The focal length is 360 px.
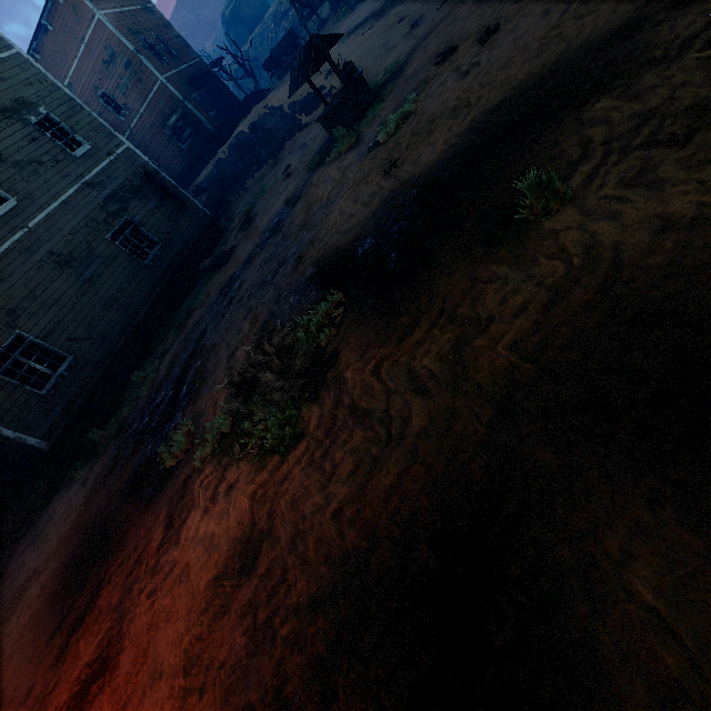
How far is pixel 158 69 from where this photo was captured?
23.4m

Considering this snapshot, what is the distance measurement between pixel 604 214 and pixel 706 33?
2031mm

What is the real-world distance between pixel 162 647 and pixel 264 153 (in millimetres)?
21919

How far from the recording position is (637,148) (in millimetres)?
2930

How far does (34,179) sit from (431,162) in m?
14.1

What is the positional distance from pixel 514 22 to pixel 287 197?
25.4 feet

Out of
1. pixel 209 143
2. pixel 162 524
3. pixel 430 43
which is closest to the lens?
pixel 162 524

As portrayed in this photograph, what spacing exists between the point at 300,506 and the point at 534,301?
272cm

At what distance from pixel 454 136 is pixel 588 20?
6.59ft

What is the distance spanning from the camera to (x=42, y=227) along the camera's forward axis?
11852 millimetres

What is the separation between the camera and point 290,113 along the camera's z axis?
18828 mm

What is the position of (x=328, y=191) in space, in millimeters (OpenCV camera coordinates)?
(-669, -4030, 8742)

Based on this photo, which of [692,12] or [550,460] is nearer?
[550,460]

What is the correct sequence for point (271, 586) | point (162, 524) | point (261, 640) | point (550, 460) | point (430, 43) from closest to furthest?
point (550, 460)
point (261, 640)
point (271, 586)
point (162, 524)
point (430, 43)

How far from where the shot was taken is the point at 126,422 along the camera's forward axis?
9.82 m

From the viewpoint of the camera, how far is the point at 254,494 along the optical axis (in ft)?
13.0

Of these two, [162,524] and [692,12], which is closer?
[692,12]

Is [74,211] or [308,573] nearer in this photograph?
[308,573]

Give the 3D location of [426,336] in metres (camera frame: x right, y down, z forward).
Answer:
(0.68, -0.19, 3.42)

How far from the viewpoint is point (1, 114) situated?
11914 mm

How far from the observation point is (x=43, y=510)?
414 inches

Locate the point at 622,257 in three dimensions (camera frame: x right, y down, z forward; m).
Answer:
(1.86, -0.69, 2.48)

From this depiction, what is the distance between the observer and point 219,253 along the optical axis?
1327 centimetres
